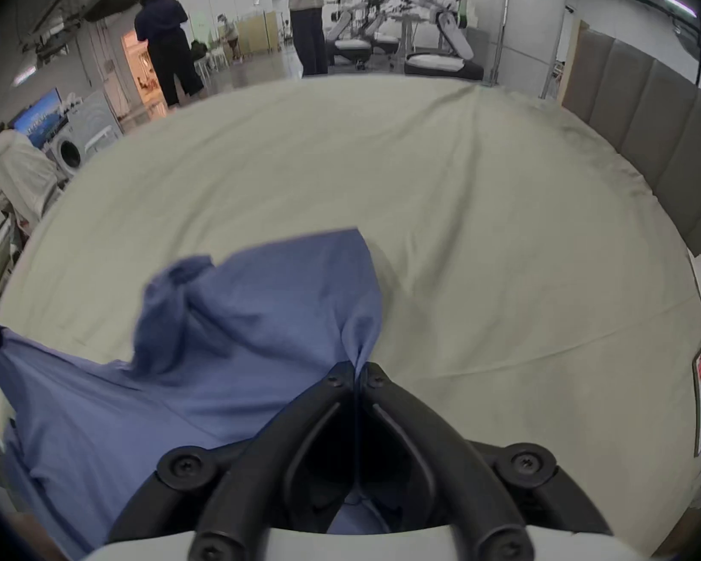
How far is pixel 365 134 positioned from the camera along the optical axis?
294 mm

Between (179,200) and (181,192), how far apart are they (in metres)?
0.020

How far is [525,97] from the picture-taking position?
48.0cm

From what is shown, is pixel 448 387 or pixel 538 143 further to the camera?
pixel 538 143

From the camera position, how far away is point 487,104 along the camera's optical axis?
0.389 m

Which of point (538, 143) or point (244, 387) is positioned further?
point (538, 143)

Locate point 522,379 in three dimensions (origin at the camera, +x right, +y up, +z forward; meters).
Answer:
(0.115, -0.069, 0.130)

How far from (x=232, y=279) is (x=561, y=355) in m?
0.245

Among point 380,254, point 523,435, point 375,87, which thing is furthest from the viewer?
point 375,87

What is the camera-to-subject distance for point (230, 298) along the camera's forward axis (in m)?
0.144

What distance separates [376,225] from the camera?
20.1 centimetres

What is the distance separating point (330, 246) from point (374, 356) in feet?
0.249

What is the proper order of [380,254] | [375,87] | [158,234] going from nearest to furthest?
[380,254] < [158,234] < [375,87]

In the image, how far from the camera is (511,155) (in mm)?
267

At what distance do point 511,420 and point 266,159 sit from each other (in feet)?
1.176

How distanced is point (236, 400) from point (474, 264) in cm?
19.2

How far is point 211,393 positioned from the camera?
124mm

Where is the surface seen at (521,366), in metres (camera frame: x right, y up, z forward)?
(0.116, -0.061, 0.134)

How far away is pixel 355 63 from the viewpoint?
2401 mm

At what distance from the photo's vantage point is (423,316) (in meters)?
0.158

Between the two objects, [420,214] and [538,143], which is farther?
[538,143]

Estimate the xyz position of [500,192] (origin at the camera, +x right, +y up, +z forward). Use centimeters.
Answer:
(16.5, 9.4, 22.3)

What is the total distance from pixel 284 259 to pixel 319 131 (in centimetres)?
25.0
